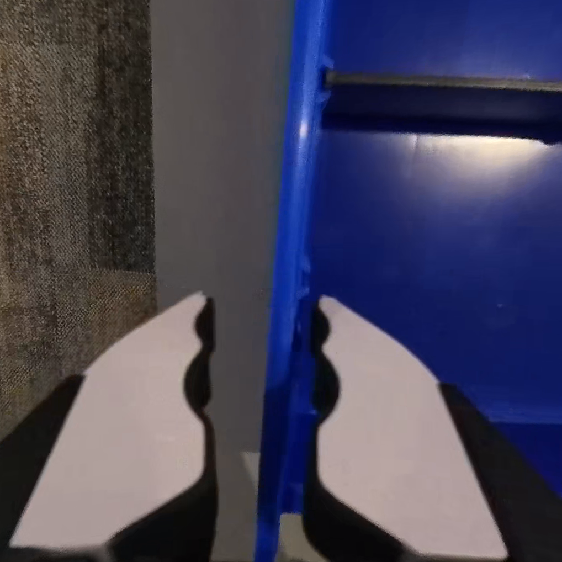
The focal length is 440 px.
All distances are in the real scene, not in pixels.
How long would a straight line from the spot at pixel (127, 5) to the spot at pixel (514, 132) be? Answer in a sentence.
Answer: The estimated distance from the spot at pixel (514, 132) to the spot at pixel (127, 5) is 864 mm.
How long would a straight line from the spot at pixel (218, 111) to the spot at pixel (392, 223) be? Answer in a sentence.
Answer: The estimated distance from the spot at pixel (392, 223) to the spot at pixel (218, 111) is 83 mm.
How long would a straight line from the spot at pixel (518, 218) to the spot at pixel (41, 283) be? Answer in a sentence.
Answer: The estimated distance from the spot at pixel (41, 283) to the spot at pixel (518, 218) is 980 mm.
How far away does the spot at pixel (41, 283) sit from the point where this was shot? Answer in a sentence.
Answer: From where the picture was taken, the spot at pixel (41, 283) is about 950 mm away.
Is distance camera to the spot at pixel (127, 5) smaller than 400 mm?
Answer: No.
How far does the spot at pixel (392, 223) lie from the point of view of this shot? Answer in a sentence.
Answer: The range from the camera to the spot at pixel (392, 223) is 192 mm.
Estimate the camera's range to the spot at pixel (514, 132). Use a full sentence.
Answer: The distance between the camera and the spot at pixel (514, 132) comes out to 186 mm.
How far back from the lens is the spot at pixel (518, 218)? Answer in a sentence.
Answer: The camera depth at the spot at pixel (518, 218) is 194 mm.
